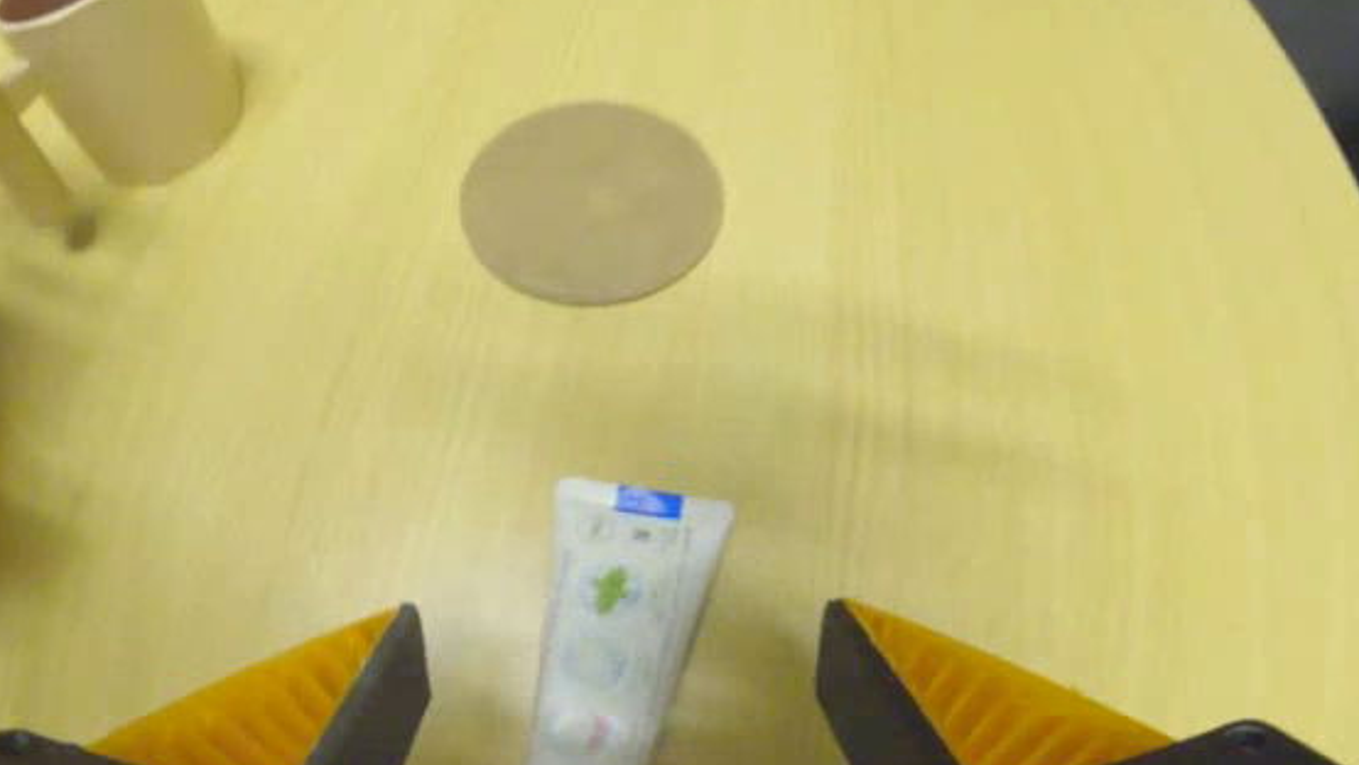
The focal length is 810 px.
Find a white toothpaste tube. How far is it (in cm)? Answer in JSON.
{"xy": [634, 538], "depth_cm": 18.4}
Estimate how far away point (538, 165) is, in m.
0.264
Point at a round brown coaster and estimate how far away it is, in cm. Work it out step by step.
Position in the image: (589, 182)
Edges: (462, 204), (722, 204)
Size in the image = 722 - 462 = 260 px
Actual size ≈ 8.4 cm
Depth = focal length · actual size / size in the image = 810 · 8.4 / 260 = 26.2 cm
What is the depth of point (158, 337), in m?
0.235
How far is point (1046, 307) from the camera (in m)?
0.230
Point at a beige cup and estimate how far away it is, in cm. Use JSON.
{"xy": [99, 11], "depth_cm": 19.2}
